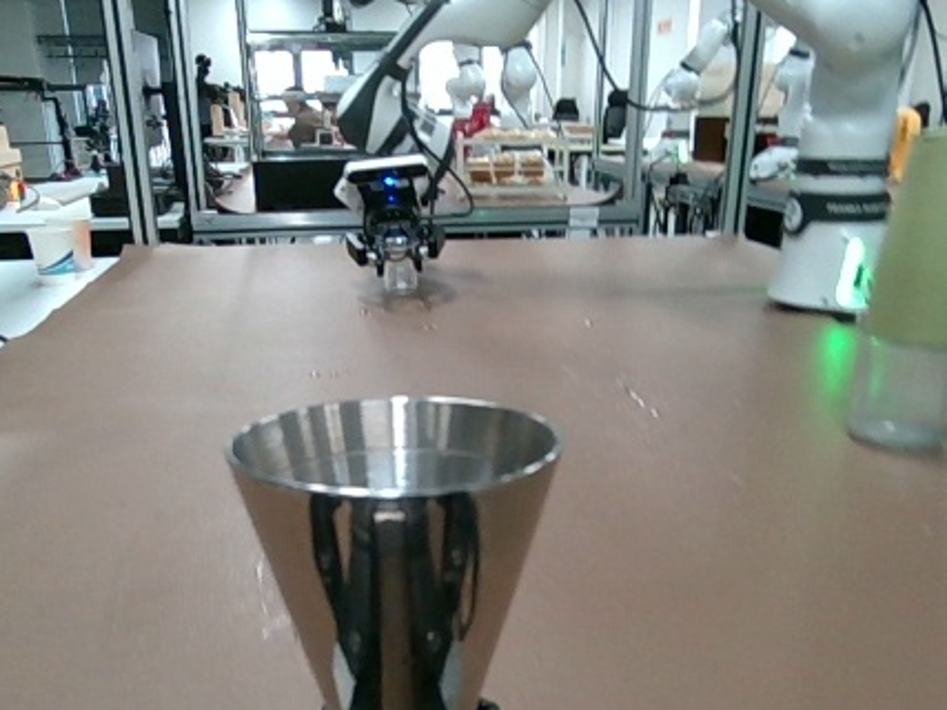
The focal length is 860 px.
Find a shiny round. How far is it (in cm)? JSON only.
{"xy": [378, 447], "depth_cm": 14.2}
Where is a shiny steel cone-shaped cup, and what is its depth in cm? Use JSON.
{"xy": [393, 506], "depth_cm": 10.3}
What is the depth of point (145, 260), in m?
1.483
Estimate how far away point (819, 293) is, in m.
1.093
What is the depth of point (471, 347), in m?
0.951
